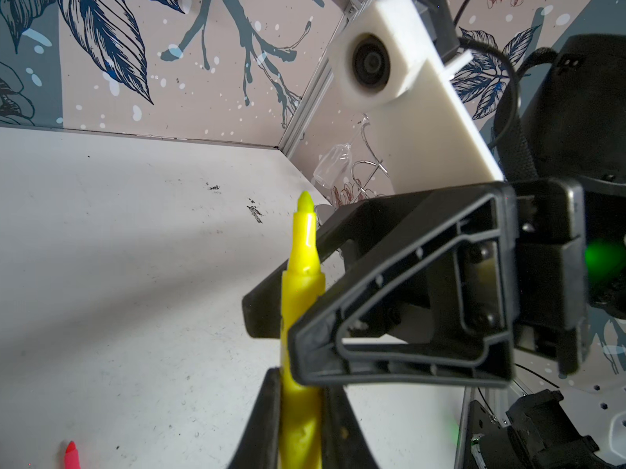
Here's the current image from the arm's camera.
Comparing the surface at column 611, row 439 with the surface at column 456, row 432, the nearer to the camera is the surface at column 611, row 439.
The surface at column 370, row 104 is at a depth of 11.9 cm.
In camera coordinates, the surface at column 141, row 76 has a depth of 45.9 cm.
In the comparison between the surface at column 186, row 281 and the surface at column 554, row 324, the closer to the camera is the surface at column 554, row 324.
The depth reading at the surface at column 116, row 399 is 22.5 cm.
